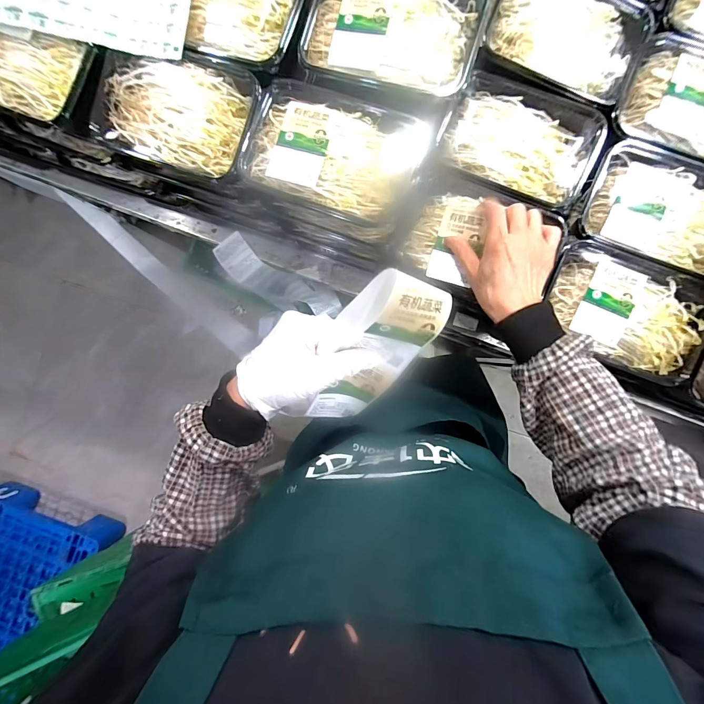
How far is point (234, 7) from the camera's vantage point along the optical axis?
0.388m

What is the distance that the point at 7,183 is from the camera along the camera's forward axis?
58.23 inches

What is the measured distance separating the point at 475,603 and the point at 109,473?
1.905 metres

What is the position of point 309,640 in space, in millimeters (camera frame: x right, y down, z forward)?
(-21, 143, 174)

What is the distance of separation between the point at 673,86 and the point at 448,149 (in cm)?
26.3

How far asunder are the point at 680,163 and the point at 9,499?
2333 mm

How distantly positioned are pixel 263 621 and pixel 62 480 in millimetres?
1923

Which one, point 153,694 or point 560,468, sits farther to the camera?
point 560,468

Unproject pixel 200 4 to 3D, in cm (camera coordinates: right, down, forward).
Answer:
(-16.7, -38.2, 38.5)

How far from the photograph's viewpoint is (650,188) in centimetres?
40.6

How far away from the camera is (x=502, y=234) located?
14.51 inches

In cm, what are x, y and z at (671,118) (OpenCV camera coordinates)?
(36.8, -26.9, 40.3)

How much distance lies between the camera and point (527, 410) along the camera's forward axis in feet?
1.211

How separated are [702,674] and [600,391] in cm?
21.4

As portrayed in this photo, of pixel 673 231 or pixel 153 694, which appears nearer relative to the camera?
pixel 153 694

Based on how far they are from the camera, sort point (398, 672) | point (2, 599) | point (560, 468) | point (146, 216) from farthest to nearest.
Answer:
point (2, 599) > point (146, 216) > point (560, 468) > point (398, 672)

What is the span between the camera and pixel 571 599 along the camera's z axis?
17.8cm

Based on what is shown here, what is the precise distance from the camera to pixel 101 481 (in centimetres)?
159.3

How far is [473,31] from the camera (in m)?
0.369

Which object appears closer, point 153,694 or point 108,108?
point 153,694

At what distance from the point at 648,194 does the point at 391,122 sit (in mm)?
307

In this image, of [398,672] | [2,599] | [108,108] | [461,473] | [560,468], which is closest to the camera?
[398,672]

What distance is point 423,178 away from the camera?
429 millimetres
